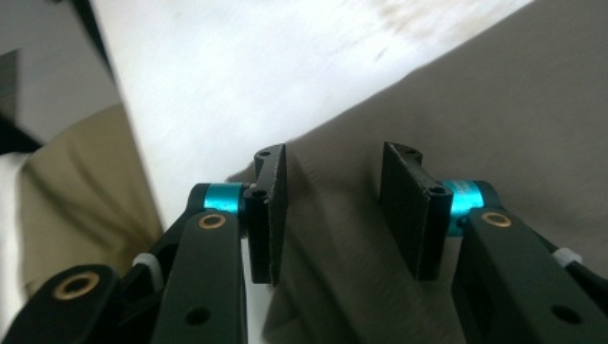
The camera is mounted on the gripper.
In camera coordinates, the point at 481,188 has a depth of 8.0 cm.
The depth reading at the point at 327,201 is 12.0 cm.
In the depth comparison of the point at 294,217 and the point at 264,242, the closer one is the point at 264,242.
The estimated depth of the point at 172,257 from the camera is 7.1 cm.
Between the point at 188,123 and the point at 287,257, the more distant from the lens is the point at 188,123.
